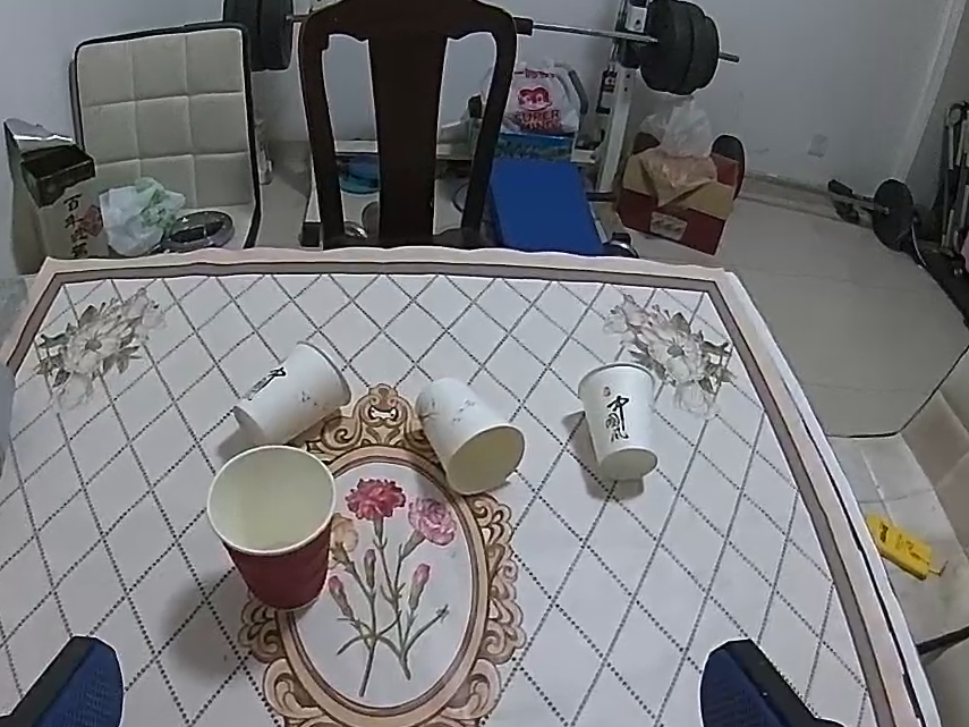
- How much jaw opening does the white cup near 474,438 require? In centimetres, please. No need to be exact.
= 6
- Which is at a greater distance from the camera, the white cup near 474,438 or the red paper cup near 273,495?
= white cup
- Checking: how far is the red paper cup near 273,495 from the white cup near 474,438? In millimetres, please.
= 173
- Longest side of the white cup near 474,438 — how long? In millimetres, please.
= 102
